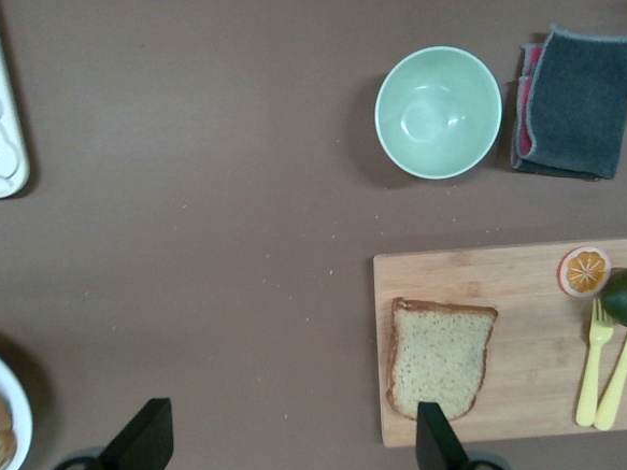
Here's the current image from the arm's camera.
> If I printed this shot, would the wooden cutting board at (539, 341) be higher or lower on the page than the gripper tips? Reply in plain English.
In the shot, the wooden cutting board at (539, 341) appears higher than the gripper tips.
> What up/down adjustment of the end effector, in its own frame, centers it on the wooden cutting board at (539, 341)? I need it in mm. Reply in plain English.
The TCP, moving up or down in gripper coordinates to center on the wooden cutting board at (539, 341), needs to go 71 mm down.
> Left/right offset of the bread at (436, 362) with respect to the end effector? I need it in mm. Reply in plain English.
Taken left-right from the claw, the bread at (436, 362) is located 139 mm right.
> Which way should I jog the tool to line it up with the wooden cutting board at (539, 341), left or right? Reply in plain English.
In this image, the wooden cutting board at (539, 341) sits on the gripper's right.
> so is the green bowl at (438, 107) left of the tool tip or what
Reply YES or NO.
NO
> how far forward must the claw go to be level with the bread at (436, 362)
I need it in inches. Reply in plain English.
Along the tool axis, the bread at (436, 362) sits beyond the tool tip by 11.6 in.
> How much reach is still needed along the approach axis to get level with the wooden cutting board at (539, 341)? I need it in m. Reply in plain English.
The approach depth from the fingertips to the wooden cutting board at (539, 341) is about 0.308 m.
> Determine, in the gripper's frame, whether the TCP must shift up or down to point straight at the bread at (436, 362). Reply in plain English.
To aim directly at the bread at (436, 362), the end effector must shift, in its own frame, down.
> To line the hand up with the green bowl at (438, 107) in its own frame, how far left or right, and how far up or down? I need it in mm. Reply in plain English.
Aligning the claw with the green bowl at (438, 107) in the gripper's frame takes 129 mm right and 185 mm up.
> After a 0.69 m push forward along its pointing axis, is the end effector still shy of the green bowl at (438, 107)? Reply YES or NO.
NO
